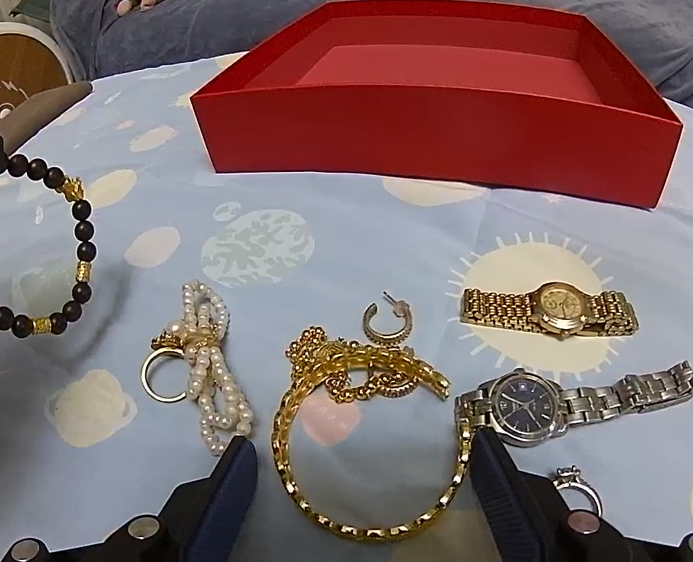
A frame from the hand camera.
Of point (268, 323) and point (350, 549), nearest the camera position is point (350, 549).
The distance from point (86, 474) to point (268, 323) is 8.7 centimetres.
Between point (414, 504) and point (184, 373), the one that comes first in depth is point (414, 504).
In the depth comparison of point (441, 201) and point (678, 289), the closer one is point (678, 289).
